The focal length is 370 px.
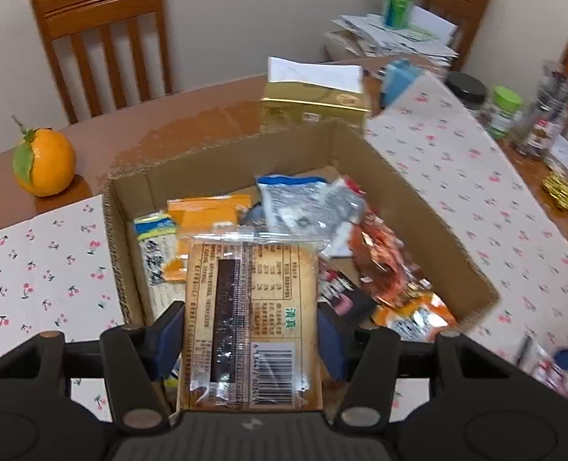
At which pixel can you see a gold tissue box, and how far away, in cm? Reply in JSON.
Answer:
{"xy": [316, 100], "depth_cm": 42.5}

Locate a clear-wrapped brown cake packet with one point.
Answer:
[251,316]

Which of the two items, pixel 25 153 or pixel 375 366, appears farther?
pixel 25 153

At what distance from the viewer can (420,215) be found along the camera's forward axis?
30.9 cm

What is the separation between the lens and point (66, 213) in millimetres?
364

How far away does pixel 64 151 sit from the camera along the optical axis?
1.191ft

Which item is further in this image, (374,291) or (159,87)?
(159,87)

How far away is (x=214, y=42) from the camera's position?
3.671 ft

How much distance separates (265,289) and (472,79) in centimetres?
51.1

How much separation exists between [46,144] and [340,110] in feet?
1.136

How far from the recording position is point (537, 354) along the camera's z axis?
184 millimetres

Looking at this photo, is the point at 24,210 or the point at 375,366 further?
the point at 24,210

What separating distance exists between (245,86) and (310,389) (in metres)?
0.524

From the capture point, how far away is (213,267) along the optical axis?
0.149 metres

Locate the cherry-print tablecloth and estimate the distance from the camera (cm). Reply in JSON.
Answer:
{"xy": [2, 276], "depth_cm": 30.4}

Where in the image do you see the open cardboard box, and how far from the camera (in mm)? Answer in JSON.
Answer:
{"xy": [430, 216], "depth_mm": 297}

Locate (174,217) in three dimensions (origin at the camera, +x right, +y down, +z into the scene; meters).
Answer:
(-0.094, -0.011, 0.310)

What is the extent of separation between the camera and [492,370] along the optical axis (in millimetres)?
77

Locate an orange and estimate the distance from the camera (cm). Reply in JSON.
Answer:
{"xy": [45, 162], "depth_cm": 34.3}

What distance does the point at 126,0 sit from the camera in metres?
0.818

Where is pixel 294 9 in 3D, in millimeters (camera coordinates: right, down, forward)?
(51, -790, 1156)

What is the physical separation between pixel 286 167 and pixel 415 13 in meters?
1.221
